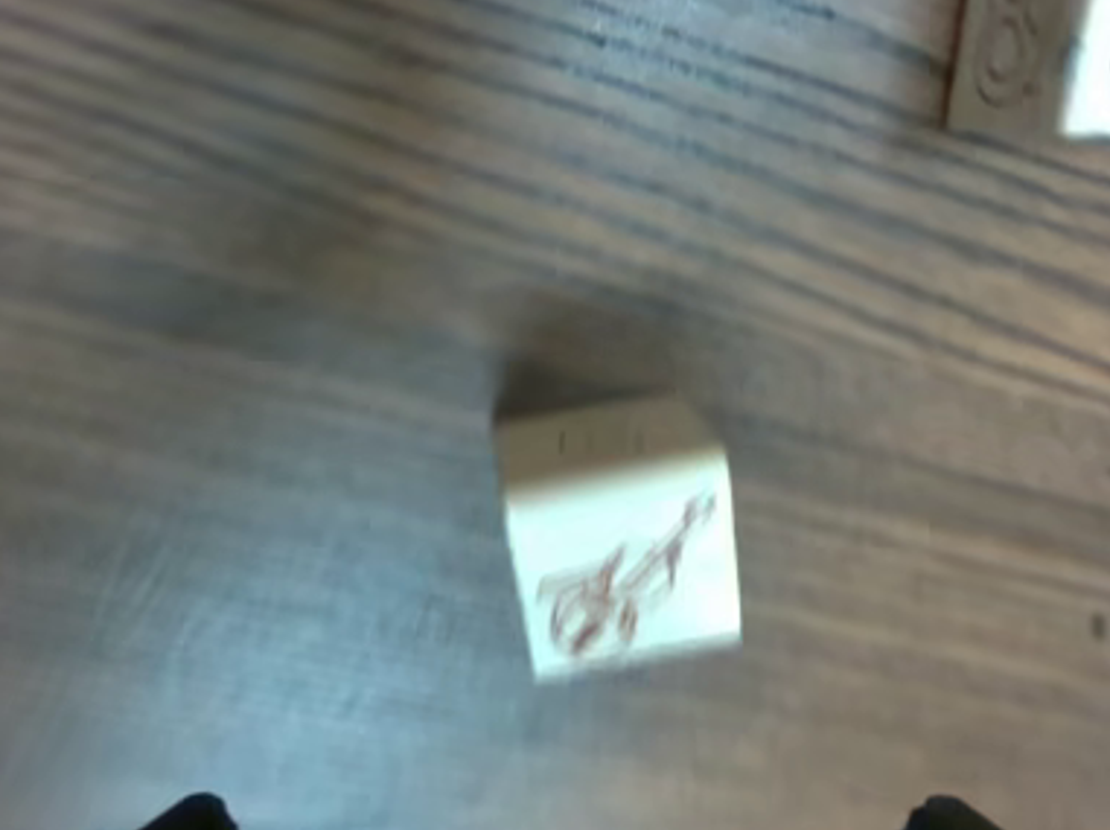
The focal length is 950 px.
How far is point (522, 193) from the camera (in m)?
0.136
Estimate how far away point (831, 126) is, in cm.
13.6
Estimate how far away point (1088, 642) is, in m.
0.178
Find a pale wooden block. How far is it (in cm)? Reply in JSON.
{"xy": [610, 470], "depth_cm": 12.5}
